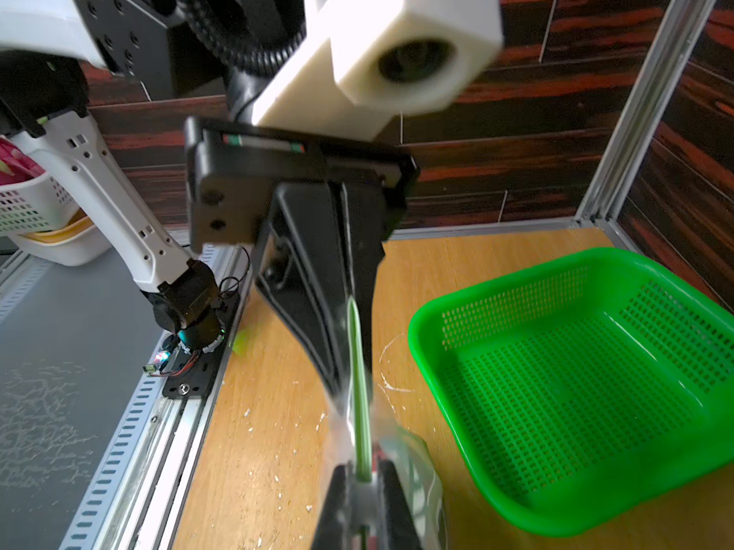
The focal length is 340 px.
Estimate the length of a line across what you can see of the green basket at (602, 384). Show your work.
Physical size ≈ 28.3 cm
Edges: (558, 259), (668, 490)
Apparent size = √((668 - 558)² + (490 - 259)²) = 256 px
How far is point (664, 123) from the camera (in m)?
0.575
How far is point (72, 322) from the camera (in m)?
0.633
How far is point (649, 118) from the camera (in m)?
0.588
